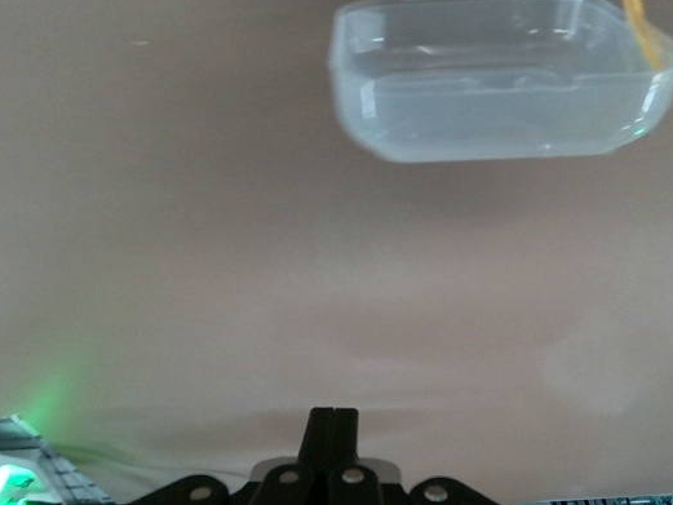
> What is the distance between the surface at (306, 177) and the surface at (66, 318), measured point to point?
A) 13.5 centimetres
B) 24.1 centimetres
B
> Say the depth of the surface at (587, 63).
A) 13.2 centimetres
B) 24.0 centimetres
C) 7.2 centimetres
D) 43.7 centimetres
B
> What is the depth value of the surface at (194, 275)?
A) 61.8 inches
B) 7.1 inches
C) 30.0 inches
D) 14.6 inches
D
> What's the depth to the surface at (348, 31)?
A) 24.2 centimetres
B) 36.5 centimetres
A
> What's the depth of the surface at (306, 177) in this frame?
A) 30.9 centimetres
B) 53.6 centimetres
A
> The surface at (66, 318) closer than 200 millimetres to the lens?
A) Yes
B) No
B
